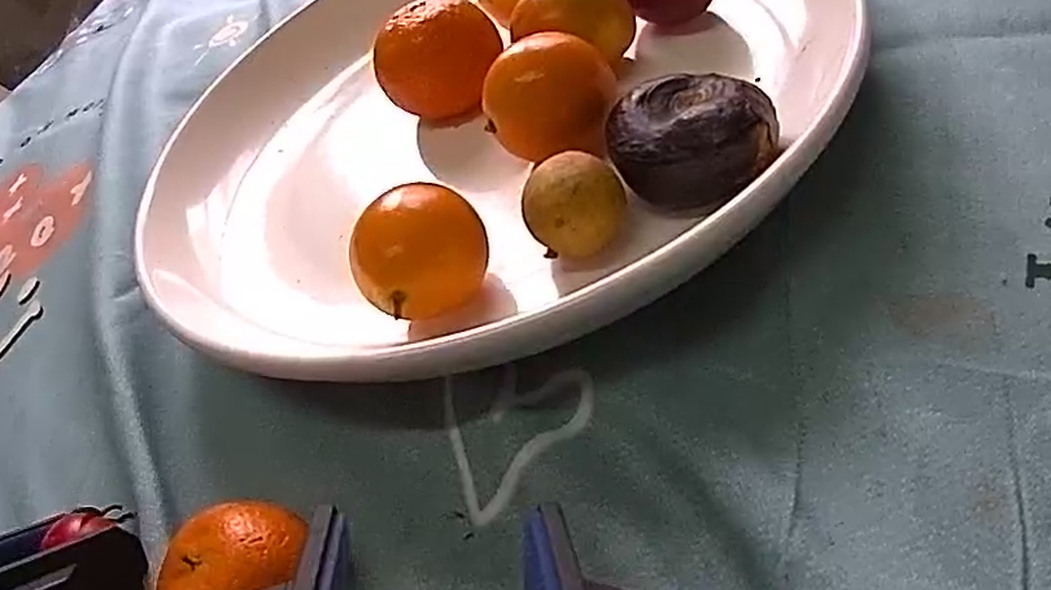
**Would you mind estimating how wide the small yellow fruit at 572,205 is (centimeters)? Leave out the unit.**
2.6

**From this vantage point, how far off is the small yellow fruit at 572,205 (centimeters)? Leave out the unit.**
19.2

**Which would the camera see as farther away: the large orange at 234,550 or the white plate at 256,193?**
white plate

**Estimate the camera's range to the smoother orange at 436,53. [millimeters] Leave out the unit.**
259

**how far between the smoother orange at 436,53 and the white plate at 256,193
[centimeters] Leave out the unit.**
8.9

